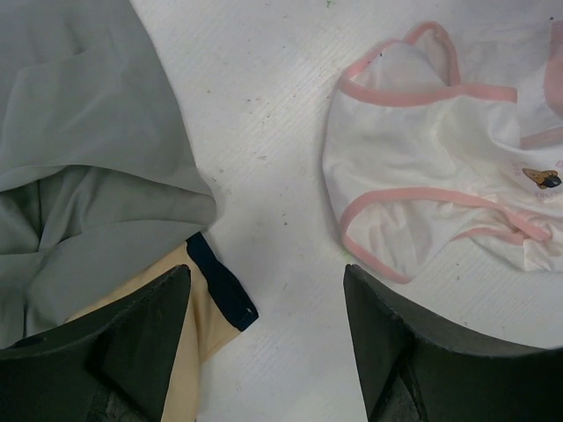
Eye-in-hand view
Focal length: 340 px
To centre the grey cloth seen at (104, 191) in the photo, should the camera be panned left or right? left
Is the grey cloth seen at (104, 191) most distant from the left or right edge of the photo? right
Would the fabric seen at (444, 145) be in the half of this photo touching the neighbouring image if the neighbour went on the left? no
